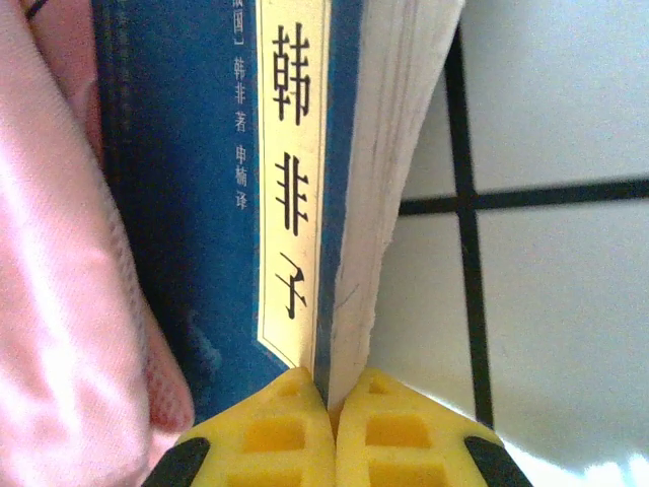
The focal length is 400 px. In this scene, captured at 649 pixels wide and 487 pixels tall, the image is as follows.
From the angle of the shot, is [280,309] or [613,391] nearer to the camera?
[613,391]

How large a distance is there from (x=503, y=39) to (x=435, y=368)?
68mm

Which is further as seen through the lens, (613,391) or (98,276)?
(98,276)

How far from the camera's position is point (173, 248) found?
0.125 metres

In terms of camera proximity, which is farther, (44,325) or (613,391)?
(44,325)

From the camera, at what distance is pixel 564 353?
74 millimetres

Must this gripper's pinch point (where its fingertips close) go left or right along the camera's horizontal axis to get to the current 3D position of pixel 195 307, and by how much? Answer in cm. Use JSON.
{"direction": "left", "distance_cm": 4.2}

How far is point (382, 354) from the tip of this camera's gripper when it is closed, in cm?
1.6

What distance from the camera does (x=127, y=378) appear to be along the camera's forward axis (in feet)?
0.346

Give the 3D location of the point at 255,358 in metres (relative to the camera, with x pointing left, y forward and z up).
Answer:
(0.019, 0.108, -0.030)

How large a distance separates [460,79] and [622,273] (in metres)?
0.044

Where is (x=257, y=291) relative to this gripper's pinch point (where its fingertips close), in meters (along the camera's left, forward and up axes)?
(0.019, 0.006, 0.024)

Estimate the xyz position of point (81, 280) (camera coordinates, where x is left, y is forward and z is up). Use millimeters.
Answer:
(60, 99, -8)

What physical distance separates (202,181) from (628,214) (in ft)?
0.304

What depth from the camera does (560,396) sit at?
0.076 metres

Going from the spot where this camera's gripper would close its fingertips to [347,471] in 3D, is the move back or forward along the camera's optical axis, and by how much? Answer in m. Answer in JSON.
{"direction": "back", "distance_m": 0.038}

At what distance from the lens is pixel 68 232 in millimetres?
96

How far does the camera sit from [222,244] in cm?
10.6

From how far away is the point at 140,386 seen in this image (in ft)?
0.353

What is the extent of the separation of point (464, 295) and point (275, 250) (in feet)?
0.137

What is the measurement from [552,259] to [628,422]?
3.1cm

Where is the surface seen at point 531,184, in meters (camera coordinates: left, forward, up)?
(-0.037, 0.072, 0.011)

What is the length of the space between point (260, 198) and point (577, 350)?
2.74 inches

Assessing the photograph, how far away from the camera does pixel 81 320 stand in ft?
0.329

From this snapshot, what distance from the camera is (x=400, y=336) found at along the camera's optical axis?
0.309 feet
